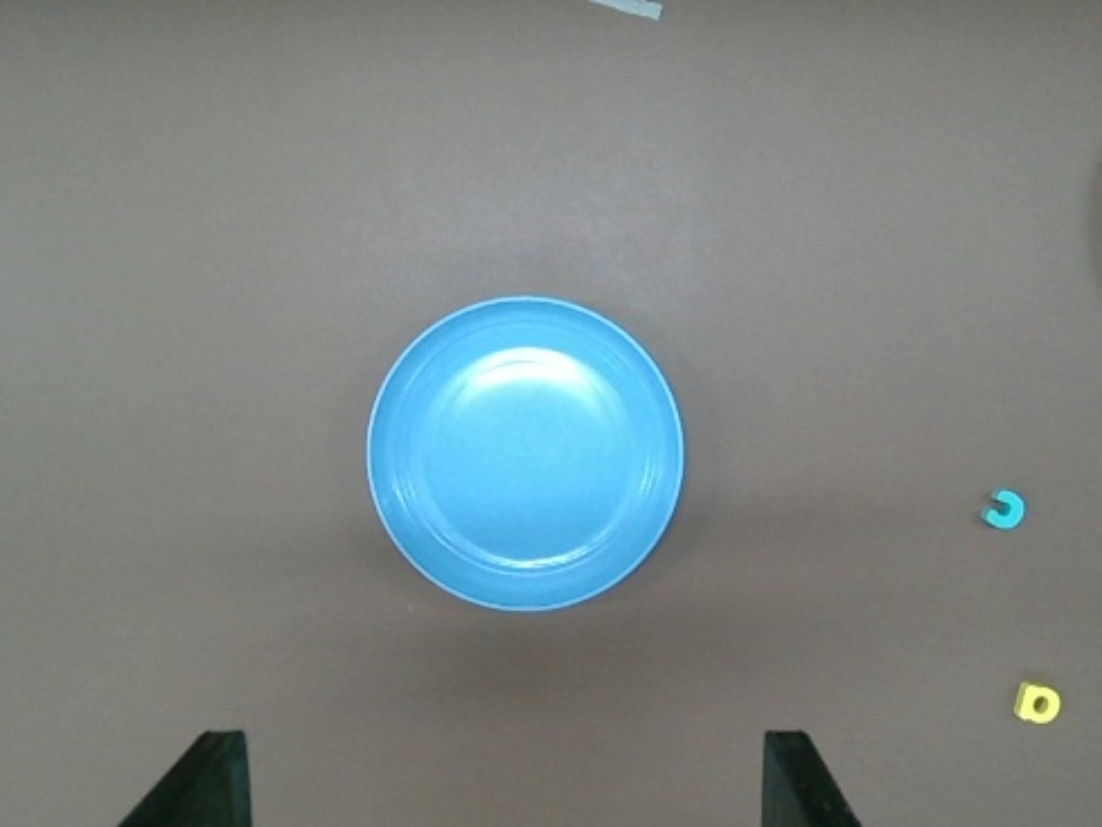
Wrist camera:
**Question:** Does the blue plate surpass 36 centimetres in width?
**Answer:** No.

